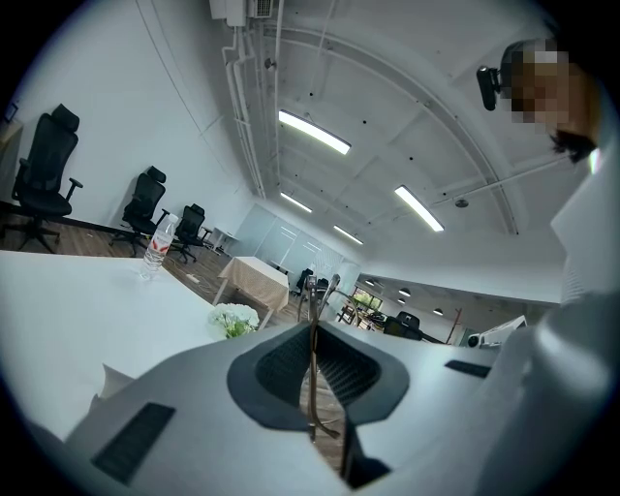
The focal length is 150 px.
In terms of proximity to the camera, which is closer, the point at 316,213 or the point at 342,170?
the point at 342,170

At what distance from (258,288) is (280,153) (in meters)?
3.860

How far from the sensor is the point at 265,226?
17.120 feet

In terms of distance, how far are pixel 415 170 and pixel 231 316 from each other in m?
3.254

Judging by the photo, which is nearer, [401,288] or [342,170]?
[342,170]

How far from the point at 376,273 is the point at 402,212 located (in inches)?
88.63

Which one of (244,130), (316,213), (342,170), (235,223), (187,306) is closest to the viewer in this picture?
(187,306)

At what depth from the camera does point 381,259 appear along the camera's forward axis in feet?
16.064

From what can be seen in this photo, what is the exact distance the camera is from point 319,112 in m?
2.100

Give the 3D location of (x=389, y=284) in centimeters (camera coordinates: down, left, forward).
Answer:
(136.6, -297.2, 507.1)

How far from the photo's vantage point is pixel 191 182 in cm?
218.7

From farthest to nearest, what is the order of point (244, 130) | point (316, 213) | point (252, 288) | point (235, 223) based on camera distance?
point (316, 213) → point (235, 223) → point (244, 130) → point (252, 288)

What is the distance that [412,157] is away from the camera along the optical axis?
2.005m

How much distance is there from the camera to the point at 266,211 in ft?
17.290

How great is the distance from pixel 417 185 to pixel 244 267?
11.144 ft

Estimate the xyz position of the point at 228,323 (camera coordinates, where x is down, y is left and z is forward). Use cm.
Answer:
(21.5, 23.8, 36.0)

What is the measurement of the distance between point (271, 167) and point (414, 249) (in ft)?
16.053

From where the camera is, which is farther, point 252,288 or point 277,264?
point 277,264

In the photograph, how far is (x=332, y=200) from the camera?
4.800 m

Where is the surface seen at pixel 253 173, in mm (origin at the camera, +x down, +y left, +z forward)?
(-2071, 1609, 3653)

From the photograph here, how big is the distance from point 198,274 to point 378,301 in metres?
5.824

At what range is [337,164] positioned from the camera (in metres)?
3.200

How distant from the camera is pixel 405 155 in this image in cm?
205.9
